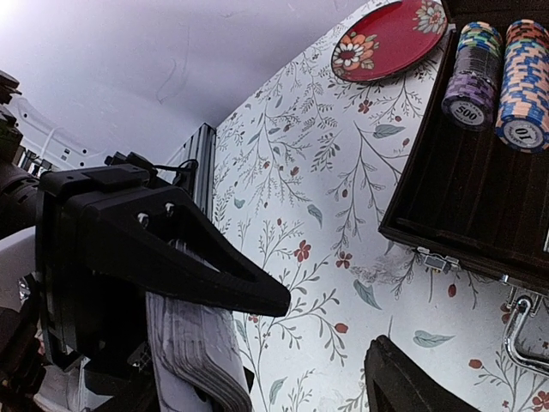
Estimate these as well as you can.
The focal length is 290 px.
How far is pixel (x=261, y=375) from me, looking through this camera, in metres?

Pixel (x=261, y=375) sits about 0.225 metres away.

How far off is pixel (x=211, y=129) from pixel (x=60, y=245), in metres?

Best guess: 0.572 metres.

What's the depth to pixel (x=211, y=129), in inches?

Around 24.6 inches.

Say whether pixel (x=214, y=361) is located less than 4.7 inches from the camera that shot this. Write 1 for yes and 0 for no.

1

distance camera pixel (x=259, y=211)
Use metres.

Maybe 0.333 metres.

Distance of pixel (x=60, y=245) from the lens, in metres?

Close to 0.086 metres.

